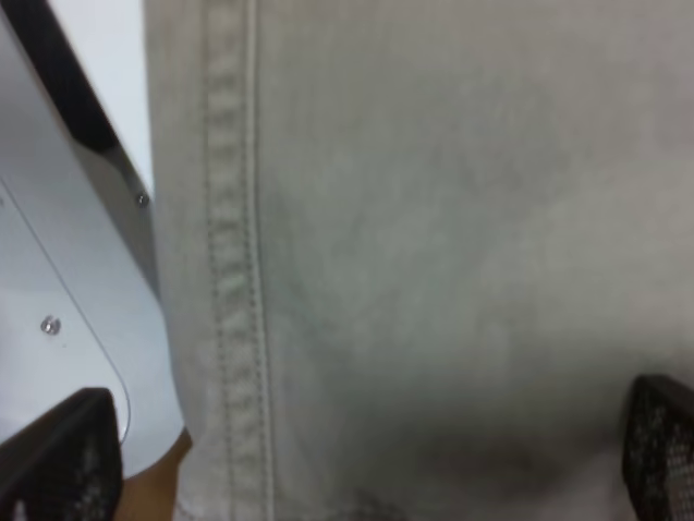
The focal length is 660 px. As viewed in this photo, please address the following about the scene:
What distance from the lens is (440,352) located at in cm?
12.9

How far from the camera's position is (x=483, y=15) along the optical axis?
0.117 meters

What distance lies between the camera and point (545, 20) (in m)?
0.116

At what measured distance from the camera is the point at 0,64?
283 millimetres

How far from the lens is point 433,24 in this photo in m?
0.117

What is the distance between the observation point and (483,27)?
117 millimetres

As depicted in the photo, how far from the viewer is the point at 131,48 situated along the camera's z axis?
0.123 meters

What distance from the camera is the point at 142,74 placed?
124 millimetres

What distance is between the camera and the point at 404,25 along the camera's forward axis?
4.63 inches

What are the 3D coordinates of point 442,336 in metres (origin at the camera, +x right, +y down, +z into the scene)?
(0.019, 0.015, 0.129)
